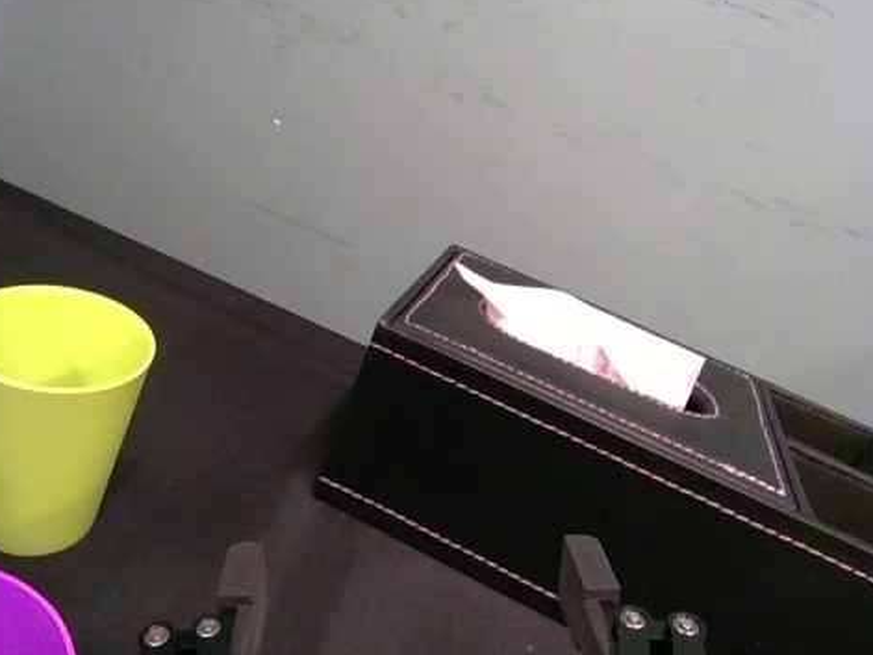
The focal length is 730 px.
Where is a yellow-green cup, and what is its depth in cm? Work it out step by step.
Location: (52, 360)
Endpoints: (45, 286), (74, 543)
Span in pixels = √((74 − 45)² + (543 − 286)²) = 259 px
Real span ≈ 9.5 cm
Depth = focal length × real span ÷ span in pixels = 730 × 9.5 ÷ 259 = 26.8 cm
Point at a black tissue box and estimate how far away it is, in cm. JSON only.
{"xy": [757, 511], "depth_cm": 26.4}
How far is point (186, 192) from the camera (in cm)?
77.5
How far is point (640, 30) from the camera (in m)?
0.58
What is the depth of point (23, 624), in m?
0.16
